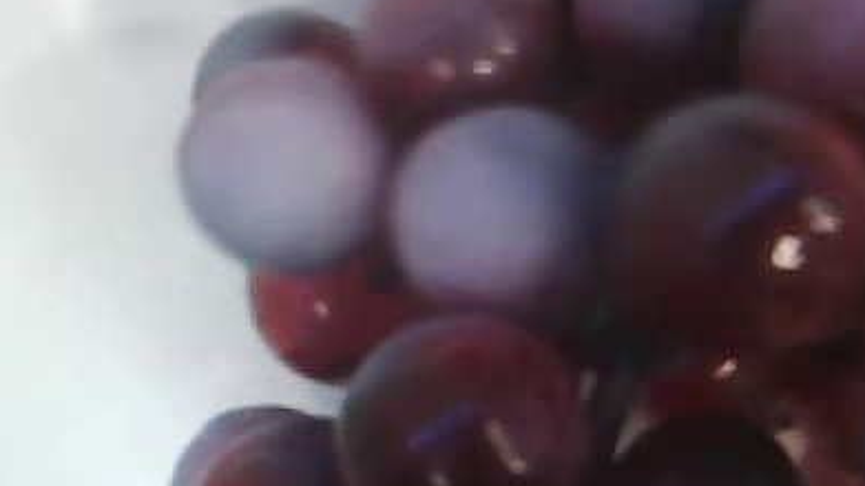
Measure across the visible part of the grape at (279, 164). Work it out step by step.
True span: about 1.9 cm
Edges: (180, 164), (386, 164)
Apparent span = 386 - 180 = 206 px
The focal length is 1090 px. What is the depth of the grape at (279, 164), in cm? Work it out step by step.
Distance = focal length * true span / apparent span = 1090 * 1.9 / 206 = 10.1 cm
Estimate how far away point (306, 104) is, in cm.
9.5
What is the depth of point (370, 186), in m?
0.096
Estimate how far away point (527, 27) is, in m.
0.095
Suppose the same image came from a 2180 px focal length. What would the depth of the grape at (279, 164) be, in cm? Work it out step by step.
Distance = focal length * true span / apparent span = 2180 * 1.9 / 206 = 20.1 cm
